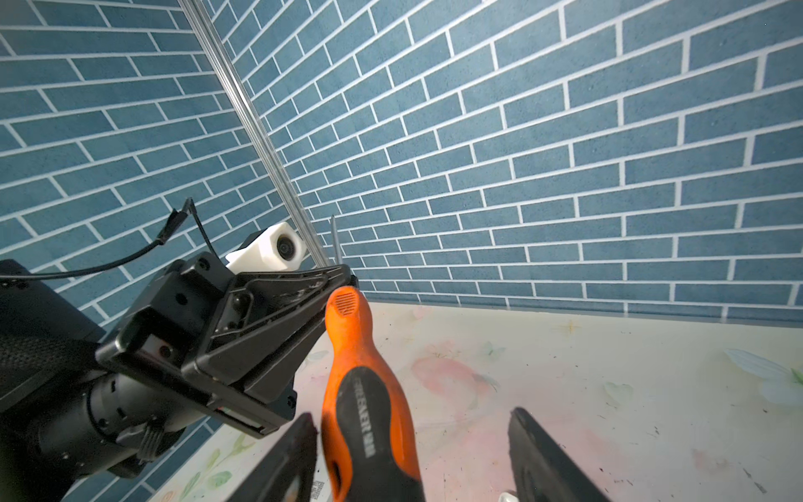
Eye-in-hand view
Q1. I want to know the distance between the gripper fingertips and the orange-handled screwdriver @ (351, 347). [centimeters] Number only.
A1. 3.8

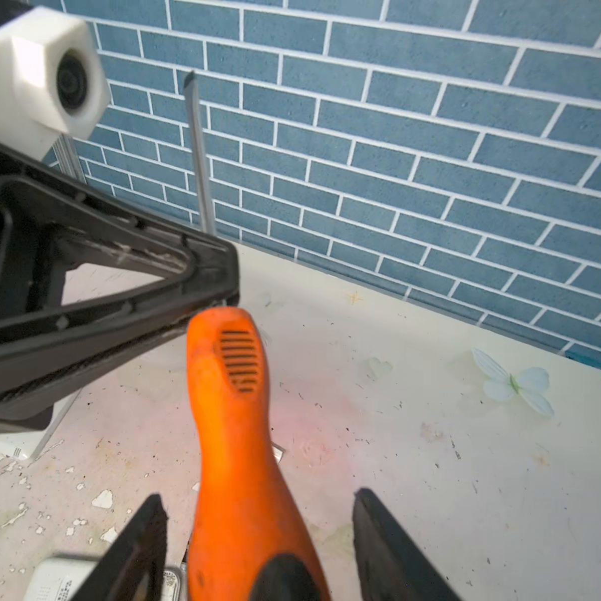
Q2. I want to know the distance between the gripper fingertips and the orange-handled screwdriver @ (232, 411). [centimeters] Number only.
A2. 3.1

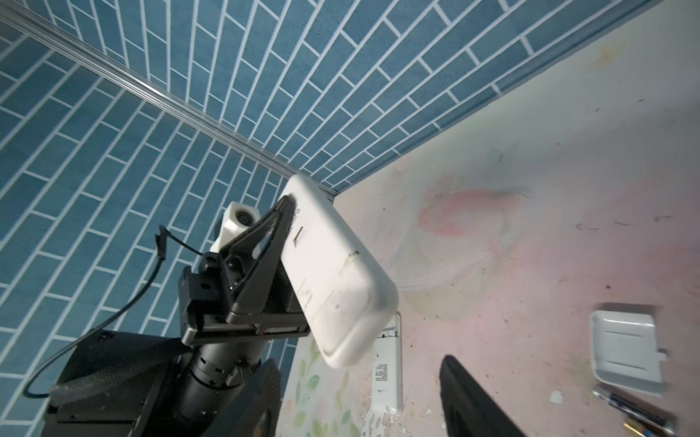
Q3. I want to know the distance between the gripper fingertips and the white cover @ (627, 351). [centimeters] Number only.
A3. 25.4

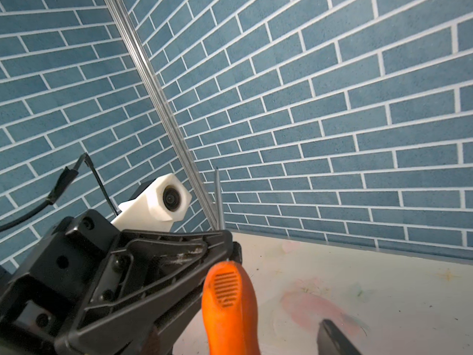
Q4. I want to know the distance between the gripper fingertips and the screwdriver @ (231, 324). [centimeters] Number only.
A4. 0.6

